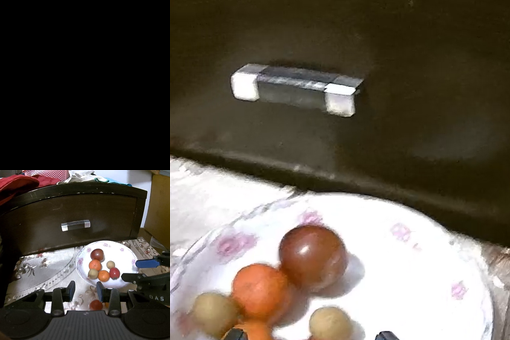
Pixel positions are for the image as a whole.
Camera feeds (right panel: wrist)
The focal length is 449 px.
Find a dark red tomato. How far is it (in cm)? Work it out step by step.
Pixel: (313, 257)
Edges: (290, 229), (335, 284)
Size in pixels = sqrt((335 - 290)^2 + (284 - 229)^2) = 71 px
Physical size ≈ 4.1 cm
Depth = focal length * physical size / size in pixels = 449 * 4.1 / 71 = 25.9 cm
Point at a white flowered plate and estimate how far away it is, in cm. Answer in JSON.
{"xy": [433, 266], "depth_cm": 26.7}
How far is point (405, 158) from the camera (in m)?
0.304
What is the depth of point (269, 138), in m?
0.344
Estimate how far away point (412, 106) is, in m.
0.278
